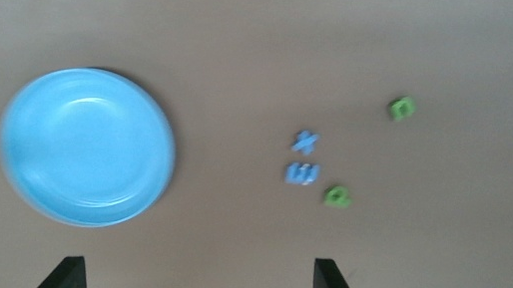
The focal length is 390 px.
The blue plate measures 20.0 cm across.
